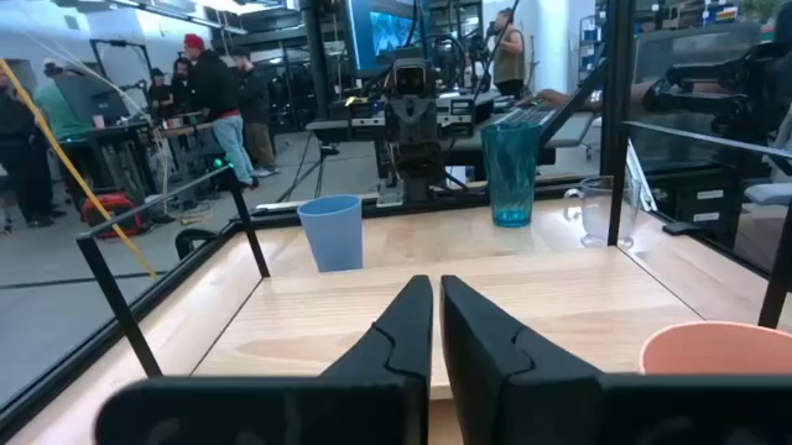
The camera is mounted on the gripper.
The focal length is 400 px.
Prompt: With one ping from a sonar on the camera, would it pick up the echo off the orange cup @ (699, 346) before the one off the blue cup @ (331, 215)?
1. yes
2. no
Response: 1. yes

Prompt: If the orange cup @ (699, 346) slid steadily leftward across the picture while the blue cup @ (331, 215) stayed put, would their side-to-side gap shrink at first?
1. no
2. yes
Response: 2. yes

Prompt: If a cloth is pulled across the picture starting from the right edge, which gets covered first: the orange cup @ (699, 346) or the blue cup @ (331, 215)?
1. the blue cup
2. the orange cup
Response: 2. the orange cup

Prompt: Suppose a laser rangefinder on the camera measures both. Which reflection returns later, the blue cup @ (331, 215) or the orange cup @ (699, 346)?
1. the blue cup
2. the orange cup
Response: 1. the blue cup

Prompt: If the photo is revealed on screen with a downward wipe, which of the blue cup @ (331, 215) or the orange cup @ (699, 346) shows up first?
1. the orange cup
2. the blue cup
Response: 2. the blue cup

